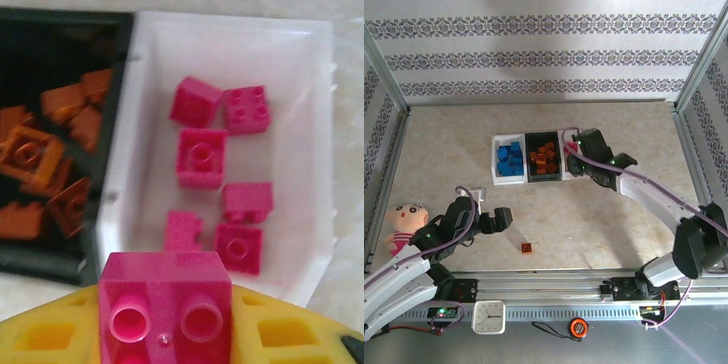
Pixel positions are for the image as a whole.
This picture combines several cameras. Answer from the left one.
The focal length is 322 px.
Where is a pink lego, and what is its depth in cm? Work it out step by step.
Pixel: (165, 309)
Edges: (100, 309), (231, 309)
Size in pixels = 231 - 100 = 131 px
True size ≈ 3.1 cm
Distance from the camera = focal length × true size / size in pixels = 322 × 3.1 / 131 = 7.6 cm
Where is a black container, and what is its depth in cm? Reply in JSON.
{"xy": [18, 252], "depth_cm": 20.9}
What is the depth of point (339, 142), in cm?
25.3
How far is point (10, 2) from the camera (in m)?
0.32
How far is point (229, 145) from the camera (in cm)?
25.8
